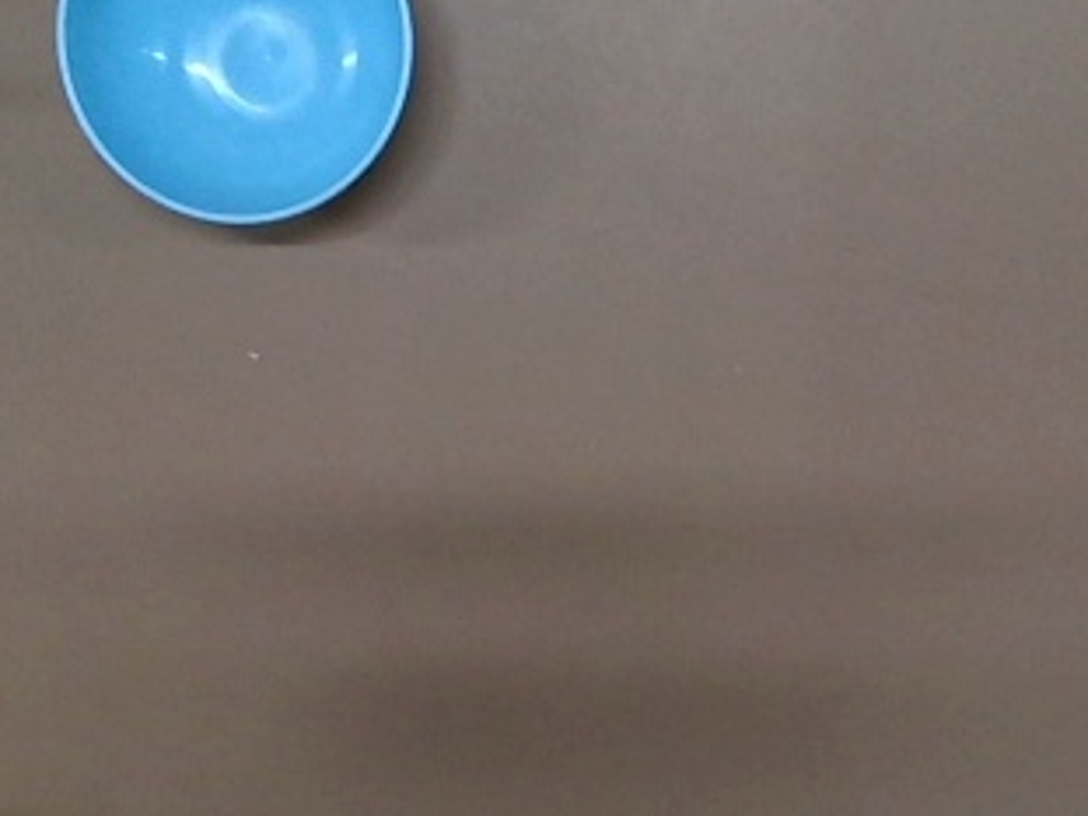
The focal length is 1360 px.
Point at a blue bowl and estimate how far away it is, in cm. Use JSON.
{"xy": [232, 1], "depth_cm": 54.2}
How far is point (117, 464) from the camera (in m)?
0.59
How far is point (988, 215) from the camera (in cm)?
56.4
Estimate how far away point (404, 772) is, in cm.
60.8
